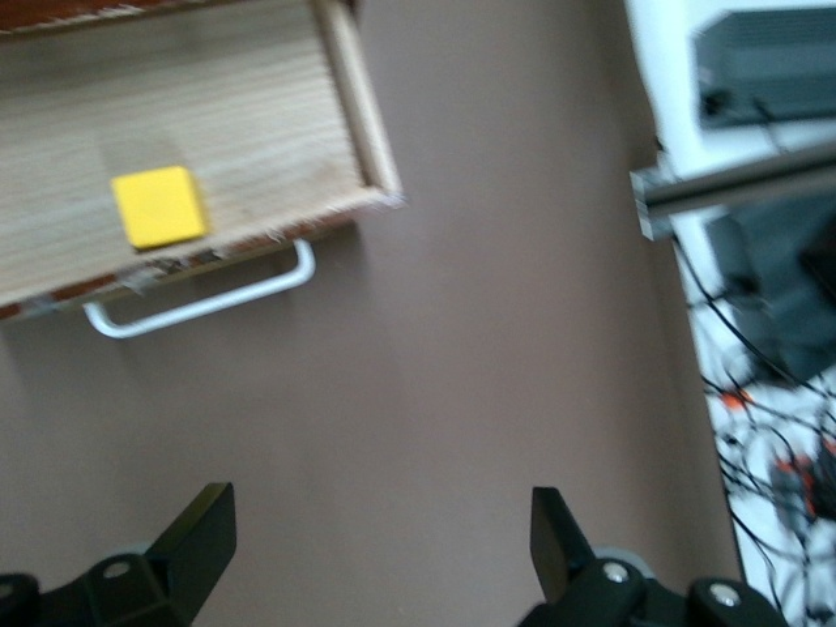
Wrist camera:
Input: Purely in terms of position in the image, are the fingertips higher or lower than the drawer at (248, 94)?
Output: lower
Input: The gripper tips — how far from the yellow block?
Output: 0.27 m
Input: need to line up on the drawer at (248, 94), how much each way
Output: left: 0.12 m, up: 0.20 m
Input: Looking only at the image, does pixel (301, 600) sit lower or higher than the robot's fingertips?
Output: lower
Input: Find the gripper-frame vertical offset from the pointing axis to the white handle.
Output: up: 0.06 m
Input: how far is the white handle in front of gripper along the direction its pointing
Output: 0.24 m
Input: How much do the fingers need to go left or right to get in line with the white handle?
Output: left: 0.08 m
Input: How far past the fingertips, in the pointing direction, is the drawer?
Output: 0.25 m
